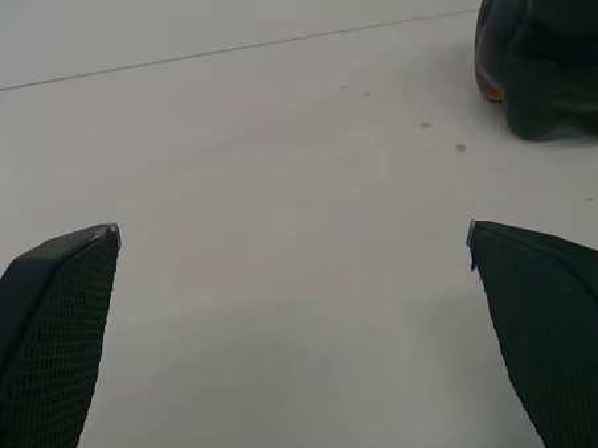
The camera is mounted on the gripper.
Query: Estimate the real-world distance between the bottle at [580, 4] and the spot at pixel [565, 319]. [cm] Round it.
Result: About 11 centimeters.
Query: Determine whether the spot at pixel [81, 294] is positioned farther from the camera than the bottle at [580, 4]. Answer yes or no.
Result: No
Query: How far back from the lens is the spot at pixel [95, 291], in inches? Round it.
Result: Somewhere near 3 inches.
